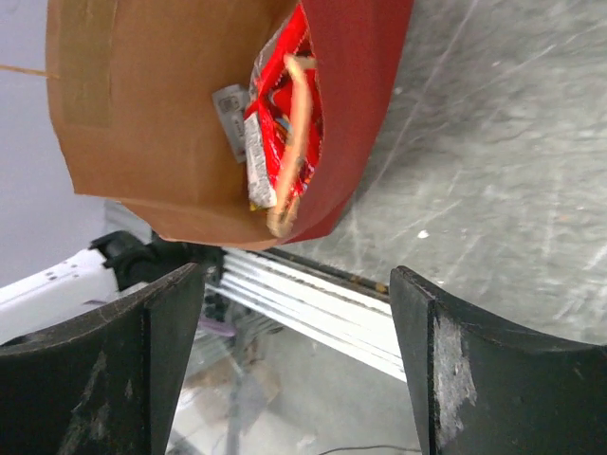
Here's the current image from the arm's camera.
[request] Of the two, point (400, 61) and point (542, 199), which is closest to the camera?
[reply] point (542, 199)
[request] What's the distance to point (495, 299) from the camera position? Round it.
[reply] 38 cm
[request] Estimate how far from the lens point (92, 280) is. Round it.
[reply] 51 cm
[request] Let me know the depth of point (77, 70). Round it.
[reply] 34 cm
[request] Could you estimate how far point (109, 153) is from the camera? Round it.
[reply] 38 cm
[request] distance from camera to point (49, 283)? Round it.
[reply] 48 cm
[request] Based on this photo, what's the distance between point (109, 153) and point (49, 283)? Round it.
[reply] 23 cm
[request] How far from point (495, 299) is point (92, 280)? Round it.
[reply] 51 cm
